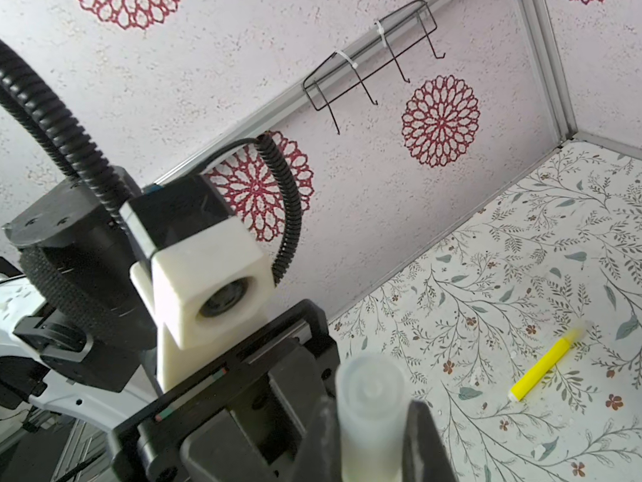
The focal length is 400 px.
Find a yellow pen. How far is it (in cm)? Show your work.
Pixel: (547, 362)
Endpoints: (510, 400), (578, 329)
Size in the image = sqrt((578 - 510)**2 + (400 - 329)**2) = 98 px
Physical size ~ 12.6 cm
Distance from the camera = focal length * physical size / size in the image = 400 * 12.6 / 98 = 51.4 cm
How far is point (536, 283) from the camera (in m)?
0.597
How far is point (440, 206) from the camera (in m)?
0.851
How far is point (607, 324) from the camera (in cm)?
50.0
